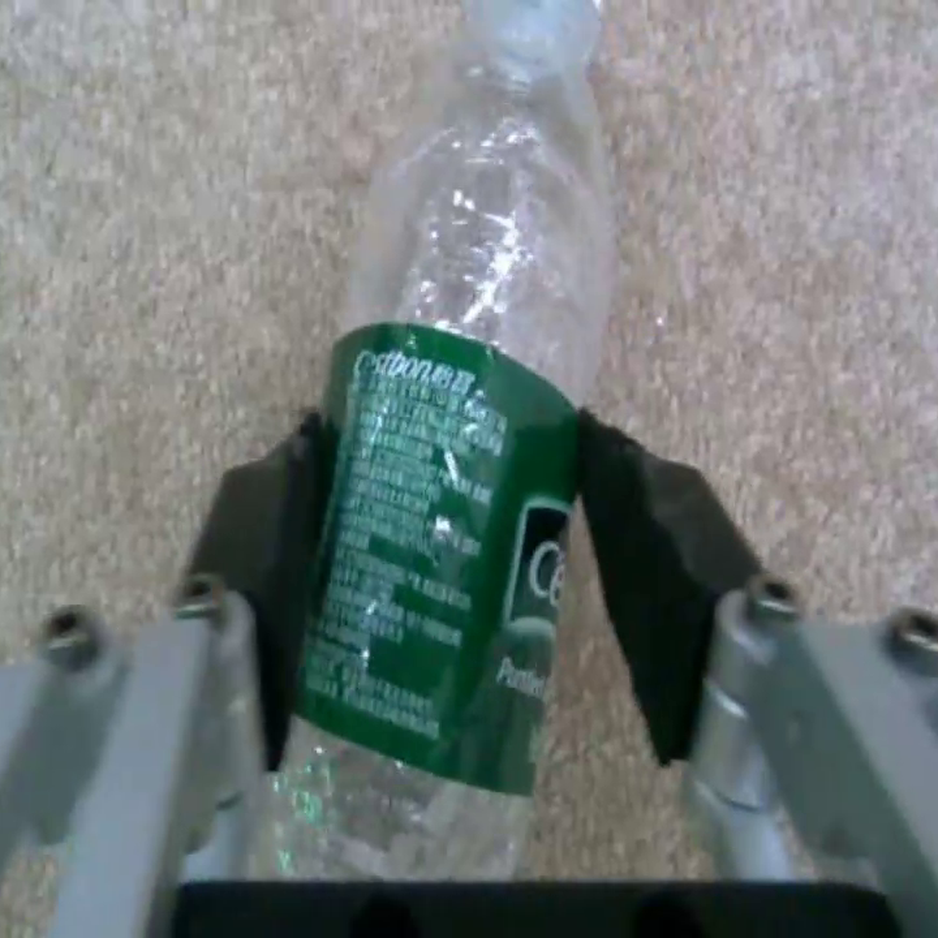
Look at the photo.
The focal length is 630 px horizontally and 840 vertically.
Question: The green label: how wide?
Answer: Approximately 4.8 cm

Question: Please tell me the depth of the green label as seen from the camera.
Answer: Approximately 11.2 cm

